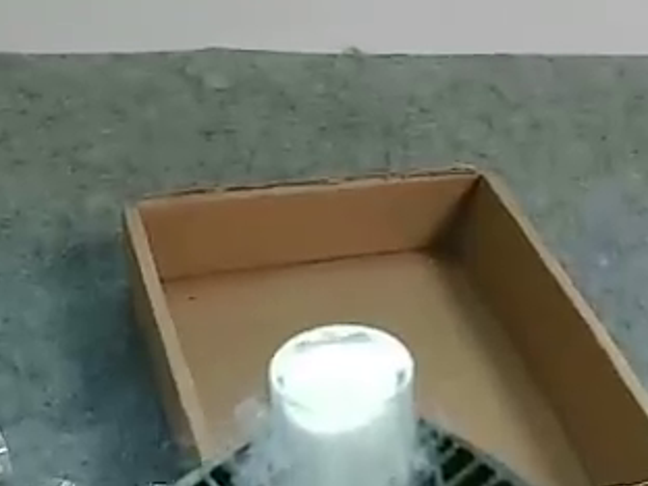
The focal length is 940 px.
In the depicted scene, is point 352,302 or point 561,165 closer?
point 352,302

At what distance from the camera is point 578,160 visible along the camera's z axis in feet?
1.445

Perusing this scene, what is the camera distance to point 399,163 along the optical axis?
1.368 ft

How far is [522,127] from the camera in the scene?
0.452m

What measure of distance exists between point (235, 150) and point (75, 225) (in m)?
0.080

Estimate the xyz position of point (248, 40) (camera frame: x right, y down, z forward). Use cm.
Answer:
(-4.1, -10.9, 52.0)

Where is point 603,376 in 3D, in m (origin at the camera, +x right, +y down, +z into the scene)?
(0.093, 0.045, 0.309)

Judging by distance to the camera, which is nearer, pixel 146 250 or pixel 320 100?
pixel 146 250

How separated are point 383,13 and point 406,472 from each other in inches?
17.52

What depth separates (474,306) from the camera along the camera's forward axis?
36.2cm

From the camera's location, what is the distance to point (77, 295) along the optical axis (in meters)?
0.334

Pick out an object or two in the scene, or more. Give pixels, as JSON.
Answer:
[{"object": "clear cap", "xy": [341, 428]}]

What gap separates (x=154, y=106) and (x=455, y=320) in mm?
164

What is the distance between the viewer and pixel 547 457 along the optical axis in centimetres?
31.6

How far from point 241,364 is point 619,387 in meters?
0.127

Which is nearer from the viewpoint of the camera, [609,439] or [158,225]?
[609,439]

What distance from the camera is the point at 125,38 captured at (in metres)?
0.496

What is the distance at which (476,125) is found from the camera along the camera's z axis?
1.467 ft
